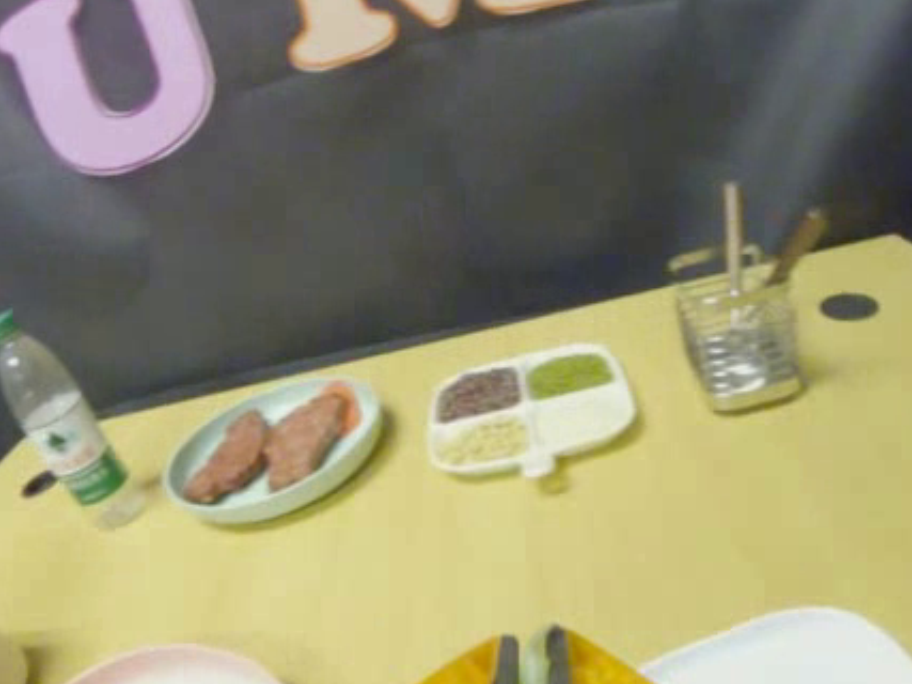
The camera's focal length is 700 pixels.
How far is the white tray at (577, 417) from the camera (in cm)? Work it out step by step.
Real size ≈ 16.6 cm
Edge pixels: (429, 443), (629, 389)
Size in pixels = √((629 − 429)² + (443 − 389)²) = 207 px
Depth = focal length × real size / size in pixels = 700 × 16.6 / 207 = 56.1 cm
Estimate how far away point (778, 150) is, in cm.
76.4
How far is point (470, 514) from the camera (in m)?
0.472
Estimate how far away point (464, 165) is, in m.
0.775
